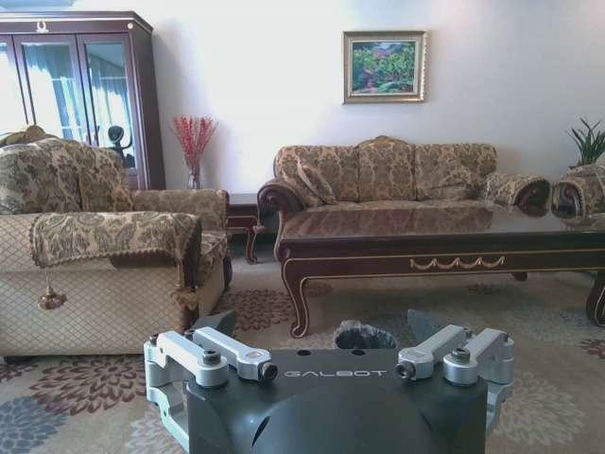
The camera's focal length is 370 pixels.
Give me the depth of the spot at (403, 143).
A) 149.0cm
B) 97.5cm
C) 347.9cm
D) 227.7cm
C
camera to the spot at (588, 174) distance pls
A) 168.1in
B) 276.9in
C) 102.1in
C
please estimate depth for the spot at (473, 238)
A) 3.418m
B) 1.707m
B
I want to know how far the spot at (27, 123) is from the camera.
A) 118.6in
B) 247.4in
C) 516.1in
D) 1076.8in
A
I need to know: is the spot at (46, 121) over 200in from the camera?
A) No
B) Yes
A
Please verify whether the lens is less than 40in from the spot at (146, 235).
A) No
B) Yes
A
